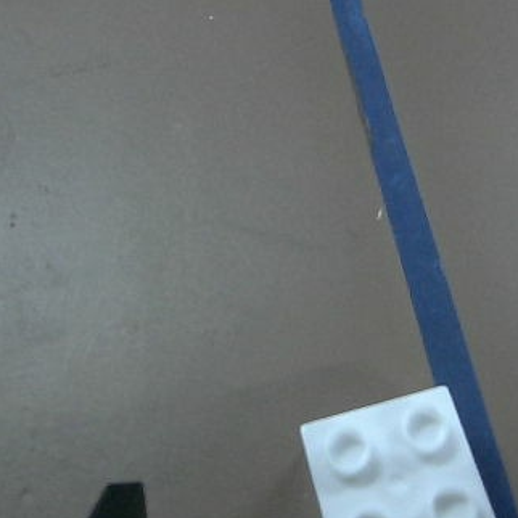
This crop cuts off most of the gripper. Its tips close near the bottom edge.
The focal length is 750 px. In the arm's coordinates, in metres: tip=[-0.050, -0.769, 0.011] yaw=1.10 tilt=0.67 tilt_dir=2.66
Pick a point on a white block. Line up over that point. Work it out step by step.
White block: pixel (394, 475)
Where the gripper would land: (362, 499)
Offset right in the picture ≈ 0.005 m
Offset up in the picture ≈ 0.000 m
Picture right, in the arm's axes = (cos(yaw), sin(yaw)) = (cos(1.10), sin(1.10)) = (0.454, 0.891)
Picture up, in the arm's axes = (-sin(yaw), cos(yaw)) = (-0.891, 0.454)
Move = offset right * picture right + offset up * picture up = 0.005 * (0.454, 0.891) + 0.000 * (-0.891, 0.454) = (0.002, 0.004) m
New position = tip + move = (-0.050, -0.769) + (0.002, 0.004) = (-0.048, -0.765) m
Length of the move = sqrt(0.002^2 + 0.004^2) = 0.004 m
Lined up before moving (within 0.02 m)? 0.004 < 0.02, so yes
